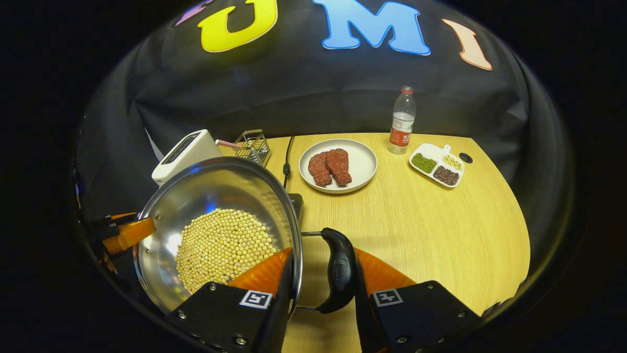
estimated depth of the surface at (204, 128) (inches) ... 21.8
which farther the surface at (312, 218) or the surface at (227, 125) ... surface at (227, 125)
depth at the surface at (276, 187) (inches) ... 6.0
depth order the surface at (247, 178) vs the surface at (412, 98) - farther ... surface at (412, 98)
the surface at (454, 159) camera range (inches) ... 14.8
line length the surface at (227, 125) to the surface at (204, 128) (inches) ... 4.4
